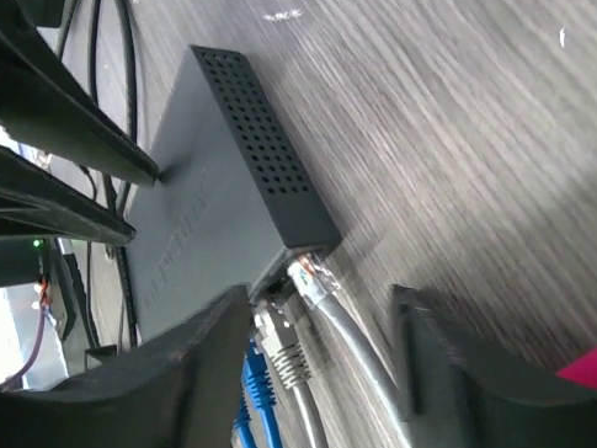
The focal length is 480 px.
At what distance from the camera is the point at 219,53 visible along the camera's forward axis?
0.668ft

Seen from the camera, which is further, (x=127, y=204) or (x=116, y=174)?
(x=127, y=204)

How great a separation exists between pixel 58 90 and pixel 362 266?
0.135 meters

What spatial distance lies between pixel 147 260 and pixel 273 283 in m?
0.108

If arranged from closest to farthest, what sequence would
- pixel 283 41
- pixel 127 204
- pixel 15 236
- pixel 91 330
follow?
pixel 283 41 < pixel 15 236 < pixel 127 204 < pixel 91 330

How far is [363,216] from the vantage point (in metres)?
0.162

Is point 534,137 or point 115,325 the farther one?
point 115,325

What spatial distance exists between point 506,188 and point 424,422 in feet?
0.202

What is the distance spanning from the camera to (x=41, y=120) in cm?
20.6

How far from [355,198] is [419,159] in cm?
3.0

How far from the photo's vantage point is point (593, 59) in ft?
0.331

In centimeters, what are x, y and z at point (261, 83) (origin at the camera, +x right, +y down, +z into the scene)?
(-1.5, -5.9, 20.4)

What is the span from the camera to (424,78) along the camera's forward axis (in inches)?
5.42

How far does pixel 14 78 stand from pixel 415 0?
0.488 ft

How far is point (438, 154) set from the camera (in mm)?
136

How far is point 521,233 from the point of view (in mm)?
118

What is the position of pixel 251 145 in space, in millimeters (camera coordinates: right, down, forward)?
(-17, -29, 179)

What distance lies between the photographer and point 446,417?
79mm

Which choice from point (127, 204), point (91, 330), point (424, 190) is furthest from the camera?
point (91, 330)

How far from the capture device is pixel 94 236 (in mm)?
216

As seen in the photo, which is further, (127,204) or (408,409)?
(127,204)

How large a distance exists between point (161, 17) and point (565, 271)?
9.93 inches

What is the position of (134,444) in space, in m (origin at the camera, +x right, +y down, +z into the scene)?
(-0.020, 0.028, 0.060)
